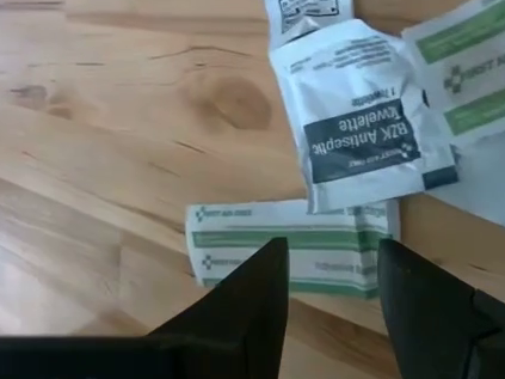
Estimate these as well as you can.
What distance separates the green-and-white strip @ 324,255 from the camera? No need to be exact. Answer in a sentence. The depth at the green-and-white strip @ 324,255 is 14cm.
